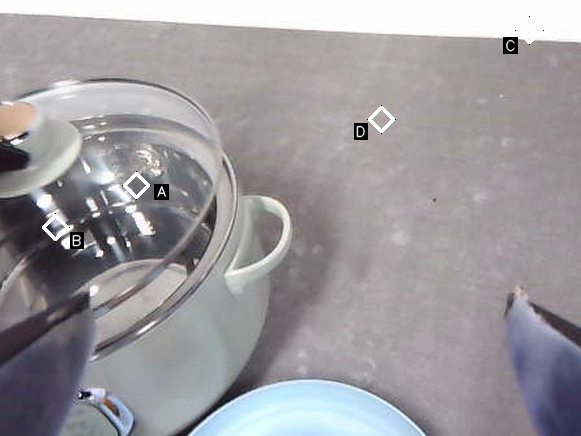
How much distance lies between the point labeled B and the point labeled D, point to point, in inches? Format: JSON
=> {"value_in": 13.7}
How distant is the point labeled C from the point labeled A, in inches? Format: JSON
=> {"value_in": 19.9}
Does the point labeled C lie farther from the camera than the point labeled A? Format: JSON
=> {"value": true}
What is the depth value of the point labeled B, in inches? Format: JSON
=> {"value_in": 19.6}
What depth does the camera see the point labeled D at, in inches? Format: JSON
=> {"value_in": 25.2}
